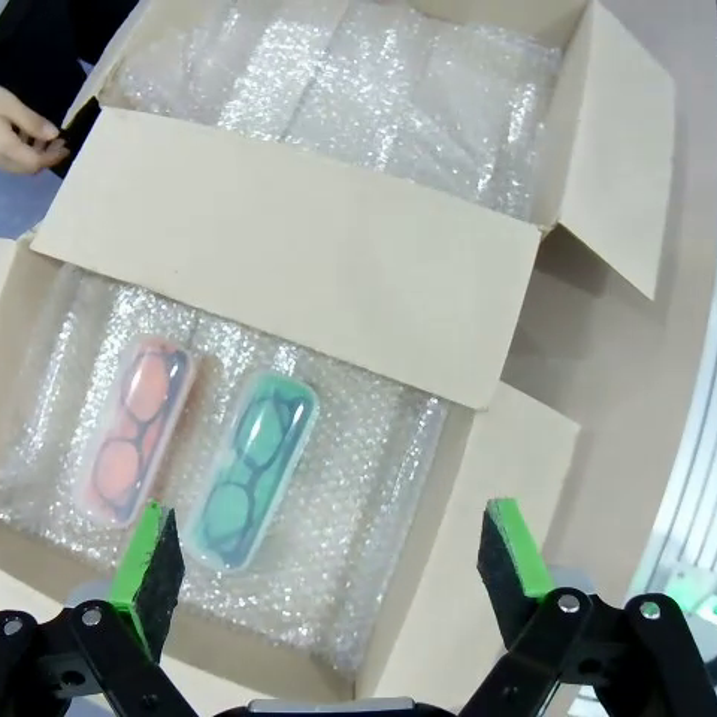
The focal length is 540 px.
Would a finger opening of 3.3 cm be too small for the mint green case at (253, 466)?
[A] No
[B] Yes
B
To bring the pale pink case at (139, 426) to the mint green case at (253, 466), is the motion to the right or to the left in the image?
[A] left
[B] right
B
